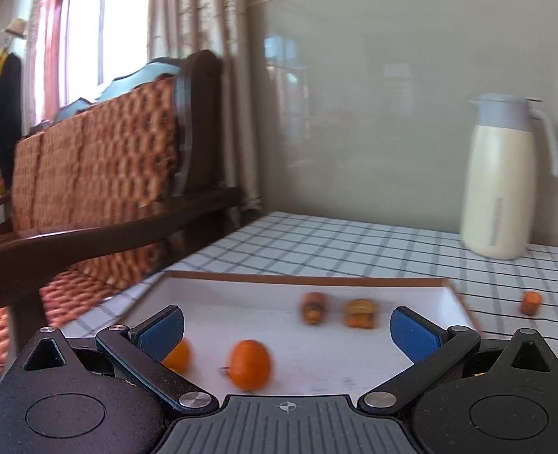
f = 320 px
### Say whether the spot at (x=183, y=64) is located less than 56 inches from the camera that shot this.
Yes.

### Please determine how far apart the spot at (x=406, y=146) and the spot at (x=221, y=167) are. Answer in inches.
Roughly 17.0 inches in a straight line.

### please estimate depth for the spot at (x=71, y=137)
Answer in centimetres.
It's 91.3 centimetres away.

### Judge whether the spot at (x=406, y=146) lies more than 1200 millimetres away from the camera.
No.

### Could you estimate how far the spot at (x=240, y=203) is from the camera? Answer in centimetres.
That's 77.7 centimetres.

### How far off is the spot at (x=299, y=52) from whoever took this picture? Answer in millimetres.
Depth: 645 millimetres.

